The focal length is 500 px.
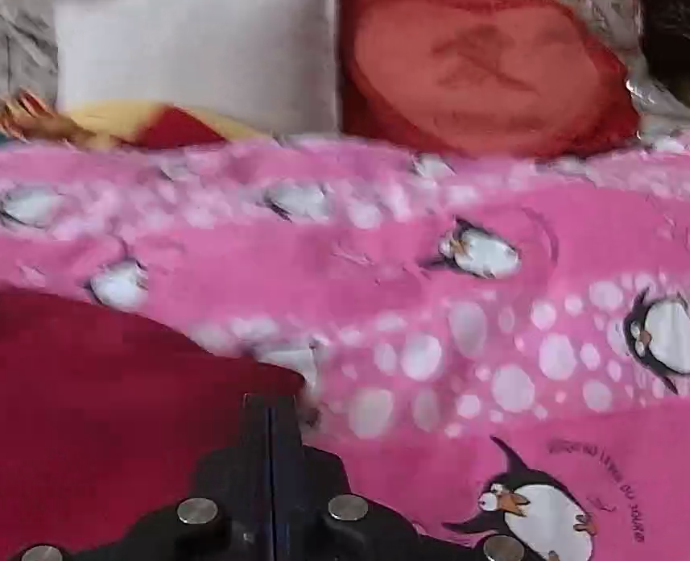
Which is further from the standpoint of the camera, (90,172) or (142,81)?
(142,81)

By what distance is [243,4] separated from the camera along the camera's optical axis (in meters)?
0.559

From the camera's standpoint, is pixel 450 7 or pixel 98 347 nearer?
pixel 98 347

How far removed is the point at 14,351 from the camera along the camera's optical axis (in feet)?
0.566

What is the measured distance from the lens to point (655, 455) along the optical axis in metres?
0.167

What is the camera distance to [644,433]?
0.174m

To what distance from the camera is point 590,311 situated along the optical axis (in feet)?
0.693

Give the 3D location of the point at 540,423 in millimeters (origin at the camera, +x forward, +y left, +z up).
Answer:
(177, -78, -54)

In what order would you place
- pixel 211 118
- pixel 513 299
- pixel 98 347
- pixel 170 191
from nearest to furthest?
pixel 98 347 < pixel 513 299 < pixel 170 191 < pixel 211 118

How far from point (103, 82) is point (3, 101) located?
0.198m

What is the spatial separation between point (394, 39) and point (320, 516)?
2.097 feet

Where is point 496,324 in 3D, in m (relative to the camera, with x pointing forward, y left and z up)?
(0.213, -0.068, -0.019)

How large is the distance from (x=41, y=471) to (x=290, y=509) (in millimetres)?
104

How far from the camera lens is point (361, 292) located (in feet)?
0.775

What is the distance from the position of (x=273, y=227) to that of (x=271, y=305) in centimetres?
6.1

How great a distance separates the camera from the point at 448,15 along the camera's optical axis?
605mm

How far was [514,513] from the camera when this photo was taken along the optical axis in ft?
0.486

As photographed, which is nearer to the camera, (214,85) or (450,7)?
(214,85)

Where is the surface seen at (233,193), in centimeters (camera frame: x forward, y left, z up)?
(31.6, 7.2, 5.7)

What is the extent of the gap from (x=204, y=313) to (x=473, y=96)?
1.534 ft

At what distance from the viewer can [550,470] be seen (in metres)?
0.161

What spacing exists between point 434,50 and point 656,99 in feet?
1.357

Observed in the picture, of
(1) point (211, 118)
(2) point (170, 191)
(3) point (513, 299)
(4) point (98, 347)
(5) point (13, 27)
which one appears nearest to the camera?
(4) point (98, 347)
